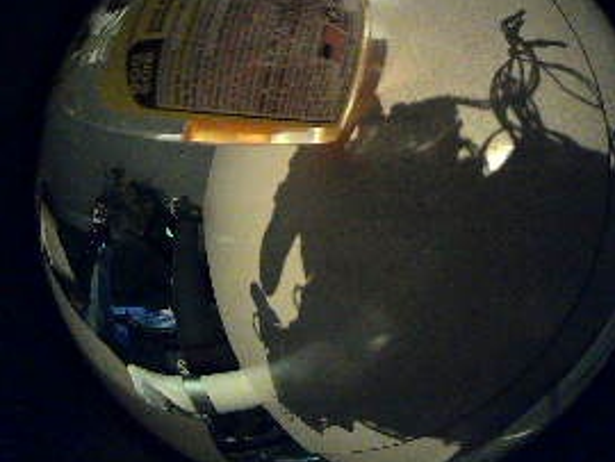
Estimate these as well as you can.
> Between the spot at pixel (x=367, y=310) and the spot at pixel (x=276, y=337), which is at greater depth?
spot at pixel (x=276, y=337)
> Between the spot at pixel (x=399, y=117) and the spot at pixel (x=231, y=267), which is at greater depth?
spot at pixel (x=231, y=267)
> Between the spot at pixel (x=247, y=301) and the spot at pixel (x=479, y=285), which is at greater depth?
spot at pixel (x=247, y=301)
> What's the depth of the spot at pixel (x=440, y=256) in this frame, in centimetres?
4.7
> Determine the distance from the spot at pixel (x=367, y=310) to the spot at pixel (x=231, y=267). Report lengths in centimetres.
20.8
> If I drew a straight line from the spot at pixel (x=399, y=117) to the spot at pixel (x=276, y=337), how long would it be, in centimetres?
16.8
